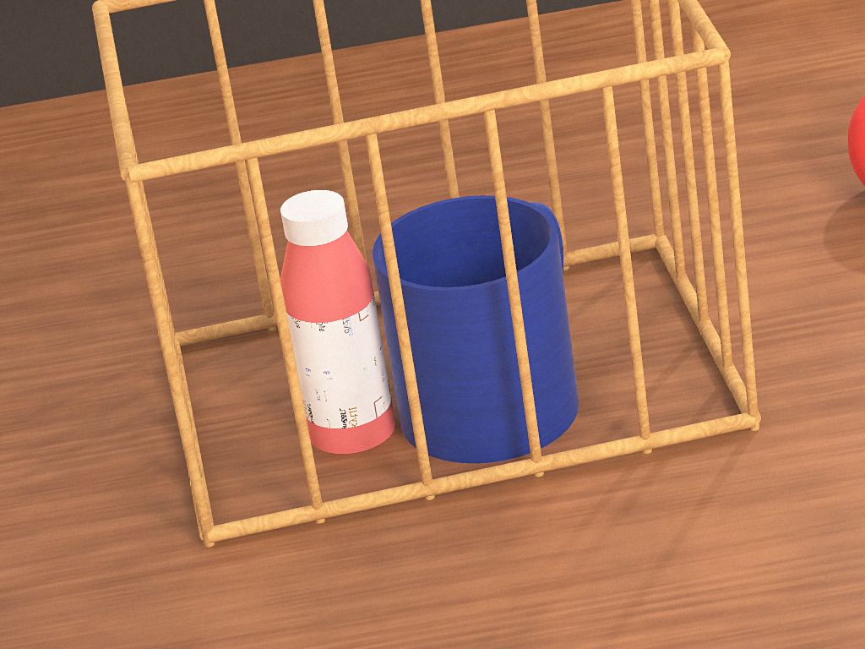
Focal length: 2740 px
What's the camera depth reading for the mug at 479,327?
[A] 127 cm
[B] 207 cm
[A] 127 cm
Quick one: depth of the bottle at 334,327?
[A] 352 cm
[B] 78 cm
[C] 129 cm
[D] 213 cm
[C] 129 cm
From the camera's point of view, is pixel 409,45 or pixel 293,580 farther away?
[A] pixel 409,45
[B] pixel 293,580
[A] pixel 409,45
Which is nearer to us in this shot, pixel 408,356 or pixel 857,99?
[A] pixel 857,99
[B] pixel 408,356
[B] pixel 408,356
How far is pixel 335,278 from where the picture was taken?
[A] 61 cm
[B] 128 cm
[B] 128 cm
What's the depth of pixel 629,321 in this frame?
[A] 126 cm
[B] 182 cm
[A] 126 cm
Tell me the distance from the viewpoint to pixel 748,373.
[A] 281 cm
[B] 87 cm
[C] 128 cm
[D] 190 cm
[C] 128 cm
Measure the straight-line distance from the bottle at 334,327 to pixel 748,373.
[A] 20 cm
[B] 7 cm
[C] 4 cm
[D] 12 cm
[A] 20 cm
